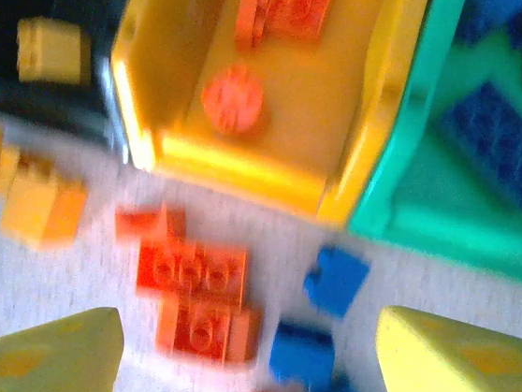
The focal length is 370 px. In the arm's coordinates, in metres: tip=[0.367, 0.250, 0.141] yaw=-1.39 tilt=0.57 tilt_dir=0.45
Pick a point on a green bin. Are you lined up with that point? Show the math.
Green bin: at (429, 232)
Where the gripper would land: (283, 266)
Offset right in the image ≈ 0.070 m
Offset up in the image ≈ 0.021 m
Image right, in the arm's axes = (cos(yaw), sin(yaw)) = (cos(-1.39), sin(-1.39)) = (0.180, -0.984)
Image up, in the arm's axes = (-sin(yaw), cos(yaw)) = (0.984, 0.180)
Move = offset right · image right + offset up · image up = 0.070 · (0.180, -0.984) + 0.021 · (0.984, 0.180) = (0.033, -0.065) m
New position = tip + move = (0.367, 0.250) + (0.033, -0.065) = (0.400, 0.185) m
Length of the move = √(0.033² + (-0.065)²) = 0.073 m
Lined up (within 0.02 m)? 0.073 ≥ 0.02, so no
